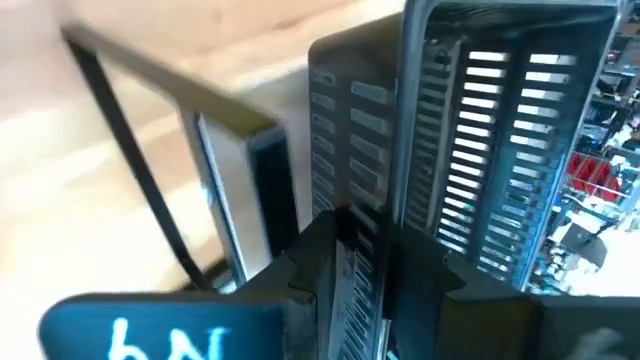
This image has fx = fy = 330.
What's the camera's distance to pixel [628, 242], in meters? Digits only. 2.34
How far from pixel [399, 120] is pixel [214, 319], in meters? Digits only. 0.06
Of pixel [601, 40] and pixel [399, 120], which one is farther from the camera? pixel [601, 40]
Is pixel [86, 104] nearer the camera than pixel [626, 205] is? Yep.
Can you estimate how far pixel [628, 242] is from pixel [421, 305], in meters? Digits only. 3.23
Based on this photo, what's the distance between pixel [86, 104] and pixel [626, 205], in meters? Digits only. 3.53
What distance is pixel [421, 305] from the camera at, in meters? Digits only. 0.07
Please tell me the depth of pixel [214, 319] as seen from the camera. (in meters) Digits only. 0.03
